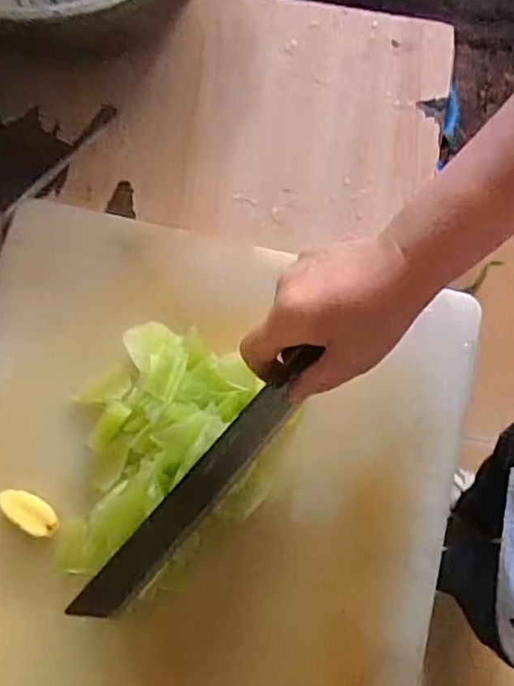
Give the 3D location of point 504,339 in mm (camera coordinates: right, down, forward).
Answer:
(497, -2, 1192)

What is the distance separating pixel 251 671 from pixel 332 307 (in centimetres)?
26.7

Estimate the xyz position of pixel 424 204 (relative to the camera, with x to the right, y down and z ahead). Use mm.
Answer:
(90, -72, 324)

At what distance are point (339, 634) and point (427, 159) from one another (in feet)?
1.24

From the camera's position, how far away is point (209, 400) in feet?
1.40

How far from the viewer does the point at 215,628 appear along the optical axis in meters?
0.43

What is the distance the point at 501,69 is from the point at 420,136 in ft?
4.18

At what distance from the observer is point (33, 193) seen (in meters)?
0.52

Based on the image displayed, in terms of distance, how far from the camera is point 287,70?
0.55m

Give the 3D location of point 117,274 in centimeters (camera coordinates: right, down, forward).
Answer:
(-10.7, -5.1, 50.7)

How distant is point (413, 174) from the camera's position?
511 millimetres

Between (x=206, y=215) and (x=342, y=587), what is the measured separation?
11.92 inches

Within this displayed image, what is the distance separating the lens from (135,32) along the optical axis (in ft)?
1.80

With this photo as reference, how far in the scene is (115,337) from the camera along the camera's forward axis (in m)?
0.50

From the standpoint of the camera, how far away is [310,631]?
1.393 ft

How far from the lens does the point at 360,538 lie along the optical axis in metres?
0.43

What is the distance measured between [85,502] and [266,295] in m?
0.20
